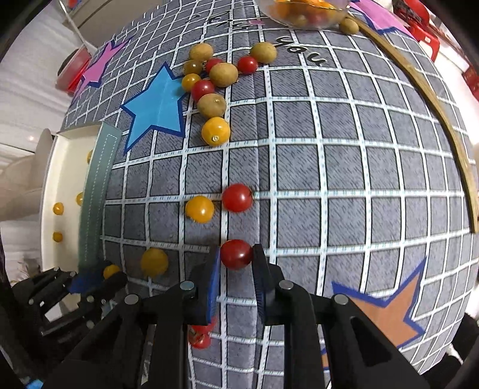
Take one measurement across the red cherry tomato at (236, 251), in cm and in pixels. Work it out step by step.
Actual size ≈ 2.0 cm
Opposite edges: (236, 239), (236, 270)
Size in the image = 270 - 239 = 31 px
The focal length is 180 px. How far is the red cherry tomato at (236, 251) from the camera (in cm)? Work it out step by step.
Distance = focal length * actual size / size in the image = 180 * 2.0 / 31 = 11.6 cm
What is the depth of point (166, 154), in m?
0.15
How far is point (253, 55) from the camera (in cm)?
12.7
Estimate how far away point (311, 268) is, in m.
0.11
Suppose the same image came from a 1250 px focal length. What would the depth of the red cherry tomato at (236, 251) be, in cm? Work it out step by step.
Distance = focal length * actual size / size in the image = 1250 * 2.0 / 31 = 80.6 cm
